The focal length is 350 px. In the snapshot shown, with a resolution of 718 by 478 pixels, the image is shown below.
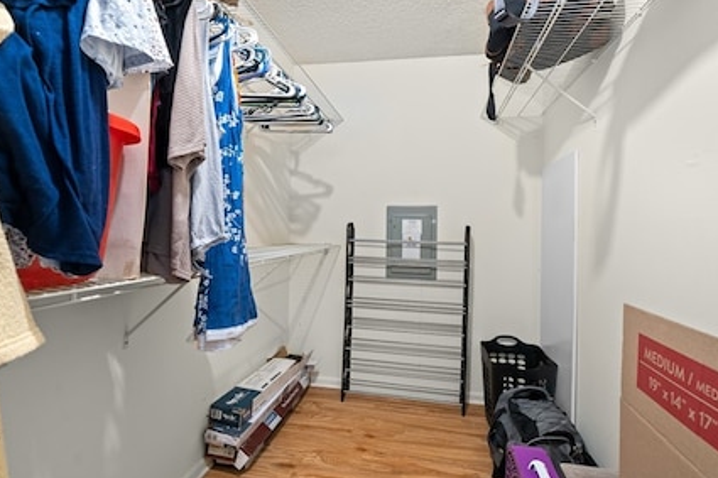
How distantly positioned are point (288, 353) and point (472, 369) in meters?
1.20

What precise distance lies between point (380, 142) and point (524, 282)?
4.17 feet

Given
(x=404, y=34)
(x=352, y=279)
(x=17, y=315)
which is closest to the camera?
(x=17, y=315)

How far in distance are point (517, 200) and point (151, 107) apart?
200 cm

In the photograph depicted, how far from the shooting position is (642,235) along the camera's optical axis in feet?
3.31

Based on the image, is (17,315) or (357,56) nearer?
(17,315)

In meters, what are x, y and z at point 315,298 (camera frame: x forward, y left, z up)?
(2.47, 0.29, -0.39)

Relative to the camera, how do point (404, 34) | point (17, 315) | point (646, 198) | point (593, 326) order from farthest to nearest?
point (404, 34)
point (593, 326)
point (646, 198)
point (17, 315)

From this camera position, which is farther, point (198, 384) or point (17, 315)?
point (198, 384)

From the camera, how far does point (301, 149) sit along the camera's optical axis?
2.46 m

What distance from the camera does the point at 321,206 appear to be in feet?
8.04

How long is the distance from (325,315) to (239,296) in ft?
5.06

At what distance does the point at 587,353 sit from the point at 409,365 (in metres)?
1.13

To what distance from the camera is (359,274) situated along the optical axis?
2.39m

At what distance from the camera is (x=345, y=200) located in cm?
241

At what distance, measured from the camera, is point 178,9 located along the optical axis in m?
0.81

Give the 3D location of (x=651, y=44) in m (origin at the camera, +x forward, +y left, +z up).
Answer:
(0.96, -0.83, 0.55)

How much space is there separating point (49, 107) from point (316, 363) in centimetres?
223

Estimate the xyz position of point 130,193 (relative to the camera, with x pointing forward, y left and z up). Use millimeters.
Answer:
(716, 454, 95)

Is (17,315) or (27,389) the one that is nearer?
(17,315)

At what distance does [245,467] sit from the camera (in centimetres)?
161

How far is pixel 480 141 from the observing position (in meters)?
2.19

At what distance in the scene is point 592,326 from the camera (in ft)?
4.45
